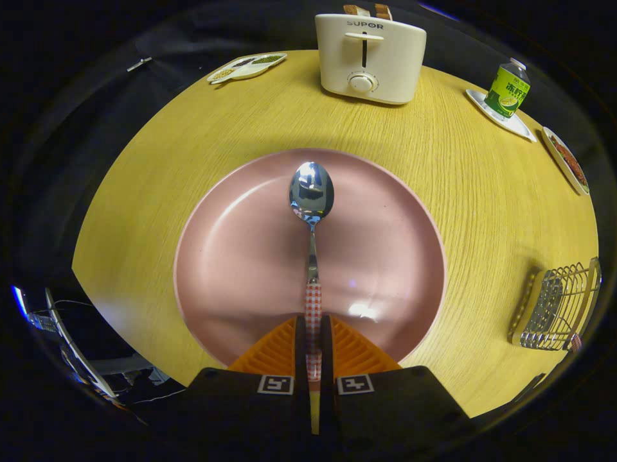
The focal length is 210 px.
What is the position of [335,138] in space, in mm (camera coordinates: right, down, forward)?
(28, -115, 206)

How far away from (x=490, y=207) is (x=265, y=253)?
231 mm

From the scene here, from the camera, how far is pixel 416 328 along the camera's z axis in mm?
118

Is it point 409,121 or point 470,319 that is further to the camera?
point 409,121

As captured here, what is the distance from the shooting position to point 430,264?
5.28 inches

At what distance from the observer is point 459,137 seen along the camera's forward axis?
193 mm

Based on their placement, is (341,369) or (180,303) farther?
(180,303)

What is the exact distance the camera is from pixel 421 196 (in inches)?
6.81

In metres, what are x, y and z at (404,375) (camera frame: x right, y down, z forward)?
(0.037, 0.065, 0.057)

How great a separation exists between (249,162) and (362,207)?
10.3cm

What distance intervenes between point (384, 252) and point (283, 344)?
10.4cm

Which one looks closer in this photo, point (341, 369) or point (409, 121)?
point (341, 369)

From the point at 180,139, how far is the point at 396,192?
0.305m

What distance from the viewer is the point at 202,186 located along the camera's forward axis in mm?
205

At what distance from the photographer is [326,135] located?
20.9 centimetres

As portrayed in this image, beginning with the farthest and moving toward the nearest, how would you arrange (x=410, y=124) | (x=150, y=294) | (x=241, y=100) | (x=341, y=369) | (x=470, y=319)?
(x=241, y=100) → (x=410, y=124) → (x=150, y=294) → (x=470, y=319) → (x=341, y=369)

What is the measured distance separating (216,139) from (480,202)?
1.045 feet

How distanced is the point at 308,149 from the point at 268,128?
4.00 inches

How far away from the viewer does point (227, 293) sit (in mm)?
156

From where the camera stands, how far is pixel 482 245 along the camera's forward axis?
14.9 cm

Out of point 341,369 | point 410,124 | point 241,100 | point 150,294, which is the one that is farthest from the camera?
point 241,100

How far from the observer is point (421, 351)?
5.03 inches

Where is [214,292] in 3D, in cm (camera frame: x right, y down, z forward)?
(-7.9, 5.7, 15.6)
